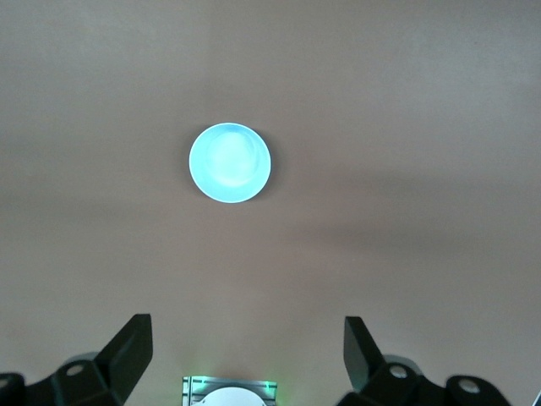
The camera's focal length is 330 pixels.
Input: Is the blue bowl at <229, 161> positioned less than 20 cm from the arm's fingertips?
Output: No.
